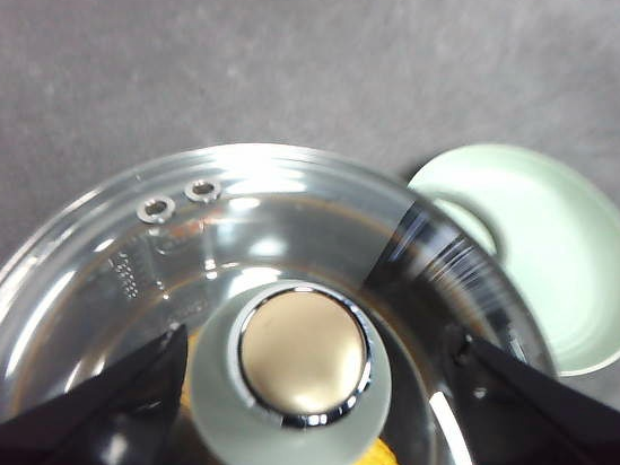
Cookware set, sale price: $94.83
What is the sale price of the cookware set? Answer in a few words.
$94.83
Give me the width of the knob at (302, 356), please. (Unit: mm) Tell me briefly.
It measures about 39 mm.
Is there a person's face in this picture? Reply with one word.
No
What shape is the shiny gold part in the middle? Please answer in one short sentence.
The gold part is round.
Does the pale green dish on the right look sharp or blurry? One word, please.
Blurry
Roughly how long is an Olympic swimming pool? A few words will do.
50 metres
